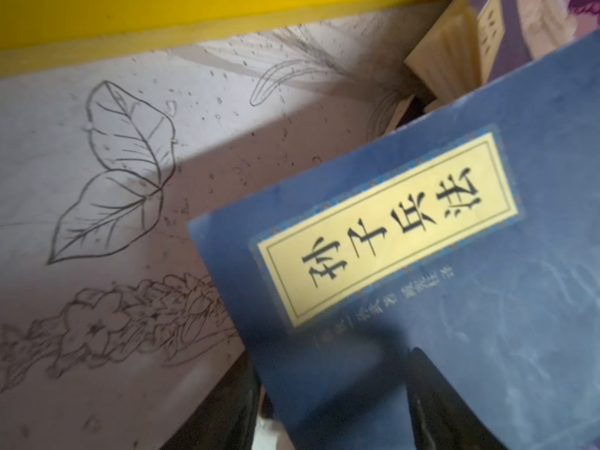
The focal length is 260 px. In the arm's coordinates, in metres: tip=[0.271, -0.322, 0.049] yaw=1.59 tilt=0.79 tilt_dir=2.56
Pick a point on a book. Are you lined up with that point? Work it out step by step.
Book: at (537, 270)
Spot straight below the gripper: (331, 364)
Offset right in the image ≈ 0.065 m
Offset up in the image ≈ 0.032 m
Image right, in the arm's axes = (cos(yaw), sin(yaw)) = (cos(1.59), sin(1.59)) = (-0.019, 1.000)
Image up, in the arm's axes = (-sin(yaw), cos(yaw)) = (-1.000, -0.019)
Move = offset right * image right + offset up * image up = 0.065 * (-0.019, 1.000) + 0.032 * (-1.000, -0.019) = (-0.033, 0.064) m
Goal = tip + move = (0.271, -0.322) + (-0.033, 0.064) = (0.238, -0.258) m
Distance to move = sqrt((-0.033)^2 + 0.064^2) = 0.072 m
Lined up (within 0.02 m)? 0.072 >= 0.02, so no
